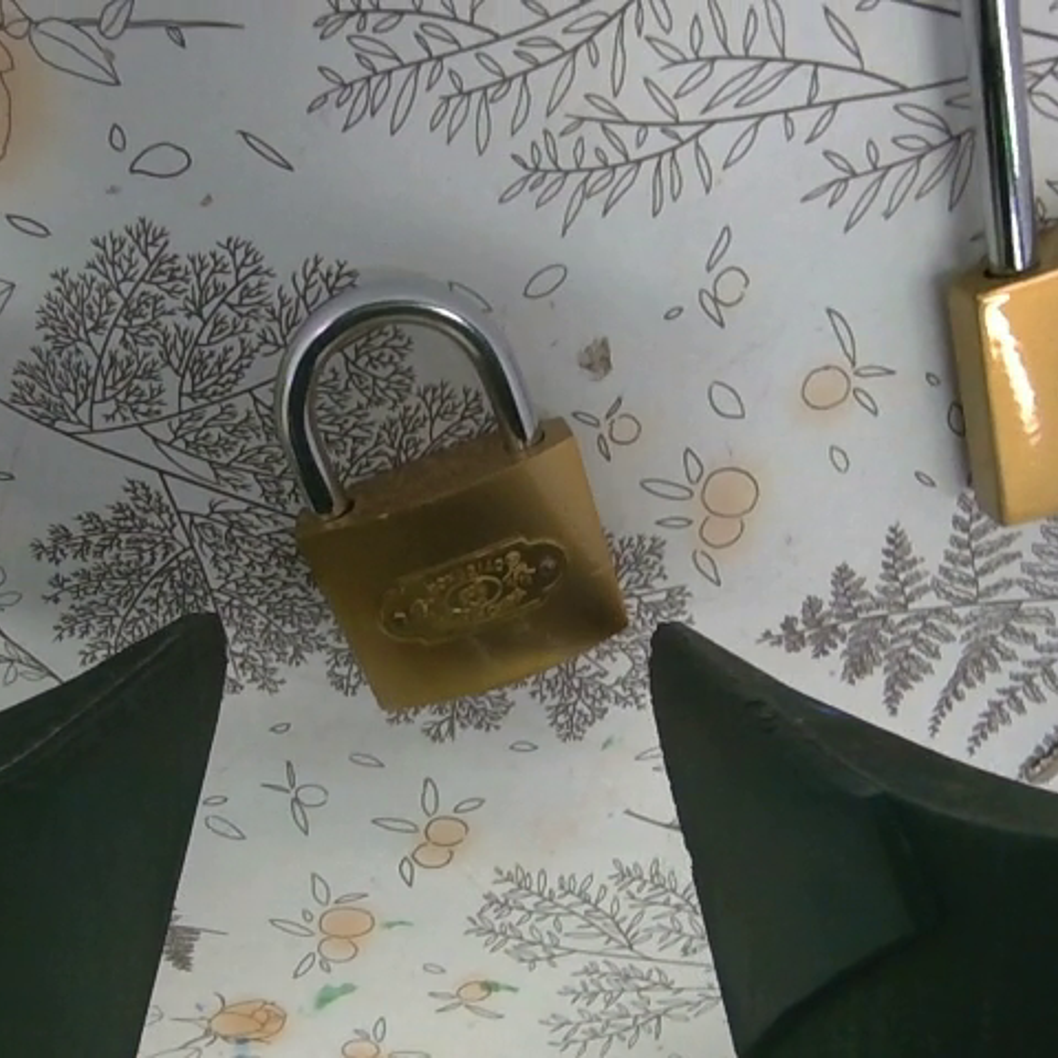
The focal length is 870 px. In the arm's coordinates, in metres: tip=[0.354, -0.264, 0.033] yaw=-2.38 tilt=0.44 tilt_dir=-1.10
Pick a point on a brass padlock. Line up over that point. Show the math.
Brass padlock: pixel (461, 563)
Going straight down, the gripper lands at: (433, 641)
Gap right in the image: about 0.004 m
Gap up in the image: about 0.017 m
Image right, in the arm's axes = (cos(yaw), sin(yaw)) = (cos(-2.38), sin(-2.38)) = (-0.724, -0.690)
Image up, in the arm's axes = (-sin(yaw), cos(yaw)) = (0.690, -0.724)
Move = gap right * image right + gap up * image up = 0.004 * (-0.724, -0.690) + 0.017 * (0.690, -0.724) = (0.009, -0.015) m
Target = tip + move = (0.354, -0.264) + (0.009, -0.015) = (0.363, -0.279) m
Length of the move = sqrt(0.009^2 + (-0.015)^2) = 0.017 m
Lined up before the move (within 0.02 m)? 0.017 < 0.02, so yes
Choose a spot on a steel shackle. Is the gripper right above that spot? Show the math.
Steel shackle: pixel (422, 303)
Going straight down, the gripper lands at: (433, 641)
Gap right in the image: about -0.001 m
Gap up in the image: about 0.056 m
Image right, in the arm's axes = (cos(yaw), sin(yaw)) = (cos(-2.38), sin(-2.38)) = (-0.724, -0.690)
Image up, in the arm's axes = (-sin(yaw), cos(yaw)) = (0.690, -0.724)
Move = gap right * image right + gap up * image up = -0.001 * (-0.724, -0.690) + 0.056 * (0.690, -0.724) = (0.039, -0.040) m
Target = tip + move = (0.354, -0.264) + (0.039, -0.040) = (0.393, -0.304) m
Length of the move = sqrt(0.039^2 + (-0.040)^2) = 0.056 m
Lined up (within 0.02 m)? 0.056 >= 0.02, so no
